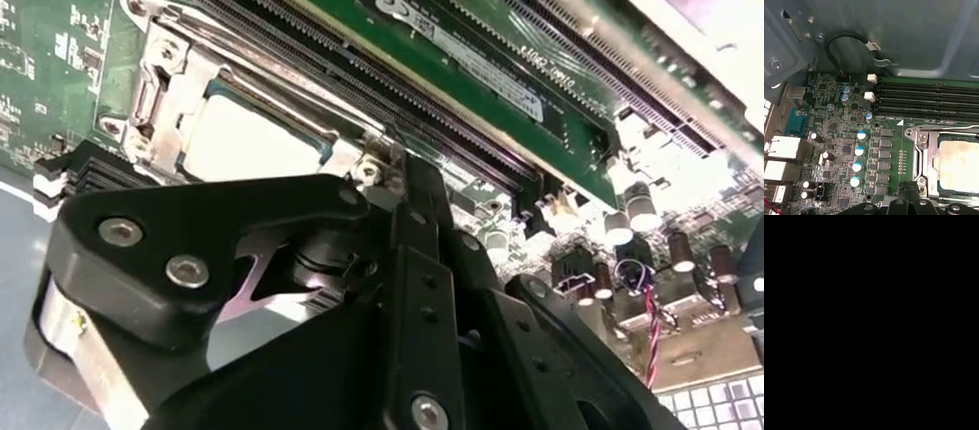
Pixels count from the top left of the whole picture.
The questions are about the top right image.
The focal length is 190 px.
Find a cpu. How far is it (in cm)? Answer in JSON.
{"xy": [961, 164], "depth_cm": 16.6}
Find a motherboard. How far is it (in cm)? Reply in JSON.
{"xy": [838, 142], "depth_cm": 18.1}
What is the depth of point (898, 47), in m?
0.171
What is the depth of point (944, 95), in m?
0.196
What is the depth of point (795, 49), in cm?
13.7
